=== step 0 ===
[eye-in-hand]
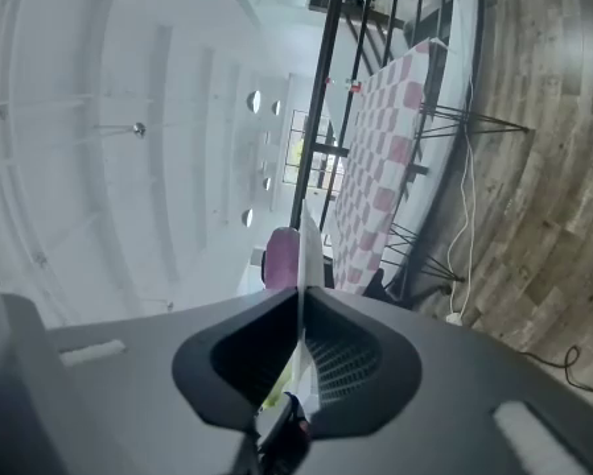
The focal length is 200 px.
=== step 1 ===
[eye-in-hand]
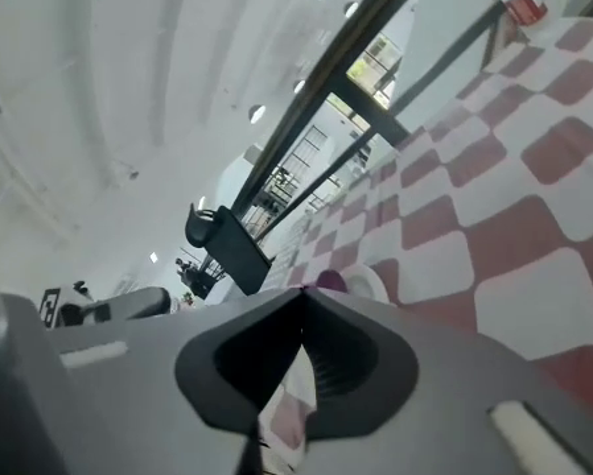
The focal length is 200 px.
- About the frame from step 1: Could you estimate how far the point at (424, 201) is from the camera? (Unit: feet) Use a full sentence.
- The range from the camera to the point at (424, 201) is 0.9 ft.
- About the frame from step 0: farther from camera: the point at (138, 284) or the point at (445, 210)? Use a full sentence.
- Of the point at (138, 284) and the point at (445, 210), the one sitting further away is the point at (138, 284).
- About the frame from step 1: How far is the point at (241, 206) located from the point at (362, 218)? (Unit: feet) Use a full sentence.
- The straight-line distance between the point at (241, 206) and the point at (362, 218) is 2.5 ft.
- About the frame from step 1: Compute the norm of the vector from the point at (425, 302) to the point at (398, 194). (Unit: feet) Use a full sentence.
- distance from the point at (425, 302) to the point at (398, 194) is roughly 0.7 ft
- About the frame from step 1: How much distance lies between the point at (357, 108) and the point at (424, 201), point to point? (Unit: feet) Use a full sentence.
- The Euclidean distance from the point at (357, 108) to the point at (424, 201) measures 1.3 ft.
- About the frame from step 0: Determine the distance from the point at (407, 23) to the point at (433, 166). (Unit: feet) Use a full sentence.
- The point at (407, 23) and the point at (433, 166) sit about 7.8 ft from each other.
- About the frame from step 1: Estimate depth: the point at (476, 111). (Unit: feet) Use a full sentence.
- The camera is separated from the point at (476, 111) by 0.7 ft.
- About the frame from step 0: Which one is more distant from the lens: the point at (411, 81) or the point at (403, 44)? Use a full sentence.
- Depth comparison of the point at (411, 81) and the point at (403, 44): the farther is the point at (403, 44).
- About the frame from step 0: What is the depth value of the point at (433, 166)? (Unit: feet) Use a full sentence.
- The estimated depth of the point at (433, 166) from the camera is 4.1 ft.
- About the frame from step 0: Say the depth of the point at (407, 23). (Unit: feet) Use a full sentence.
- The depth of the point at (407, 23) is 4.9 ft.
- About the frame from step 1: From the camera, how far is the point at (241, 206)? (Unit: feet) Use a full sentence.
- From the lens, the point at (241, 206) is about 3.4 ft away.
